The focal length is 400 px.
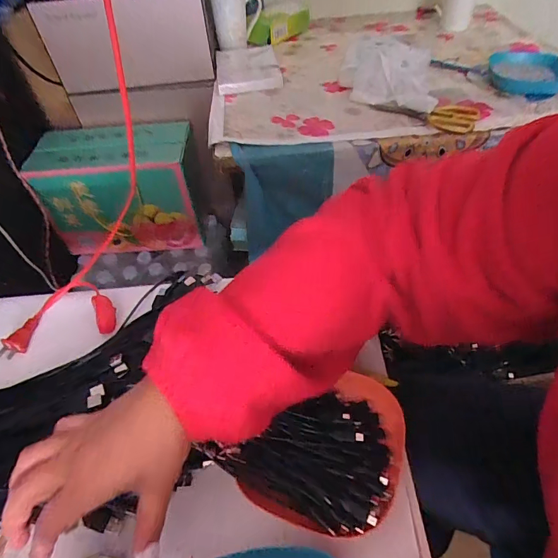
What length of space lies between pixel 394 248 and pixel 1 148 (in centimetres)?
78.8

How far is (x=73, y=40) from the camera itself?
783 millimetres

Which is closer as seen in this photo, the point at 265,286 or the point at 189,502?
the point at 265,286

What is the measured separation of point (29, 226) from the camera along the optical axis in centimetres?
82.5

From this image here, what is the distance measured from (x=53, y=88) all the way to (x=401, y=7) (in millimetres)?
868

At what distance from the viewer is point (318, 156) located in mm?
672

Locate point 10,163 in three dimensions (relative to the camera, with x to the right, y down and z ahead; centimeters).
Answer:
(-51.5, -22.2, 76.8)

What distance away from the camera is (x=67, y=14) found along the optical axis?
735 millimetres

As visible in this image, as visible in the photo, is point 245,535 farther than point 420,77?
No

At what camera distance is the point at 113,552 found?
32.7 centimetres

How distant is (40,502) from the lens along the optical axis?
0.905 ft

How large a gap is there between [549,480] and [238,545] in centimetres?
23.5

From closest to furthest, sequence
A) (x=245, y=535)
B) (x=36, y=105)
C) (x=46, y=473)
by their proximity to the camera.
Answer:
(x=46, y=473) < (x=245, y=535) < (x=36, y=105)

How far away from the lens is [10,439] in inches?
14.96

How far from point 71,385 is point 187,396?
20.8 centimetres

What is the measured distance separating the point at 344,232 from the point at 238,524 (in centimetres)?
25.6

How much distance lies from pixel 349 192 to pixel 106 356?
1.003 ft

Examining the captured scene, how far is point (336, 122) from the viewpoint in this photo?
2.330ft

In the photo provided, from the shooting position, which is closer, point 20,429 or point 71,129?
point 20,429

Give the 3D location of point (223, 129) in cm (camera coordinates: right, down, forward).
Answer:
(-9.5, -25.8, 69.3)

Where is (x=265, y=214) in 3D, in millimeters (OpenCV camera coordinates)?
(-26, -122, 756)

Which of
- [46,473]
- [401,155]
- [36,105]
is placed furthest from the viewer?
[36,105]

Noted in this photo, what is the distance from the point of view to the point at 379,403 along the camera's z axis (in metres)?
0.381
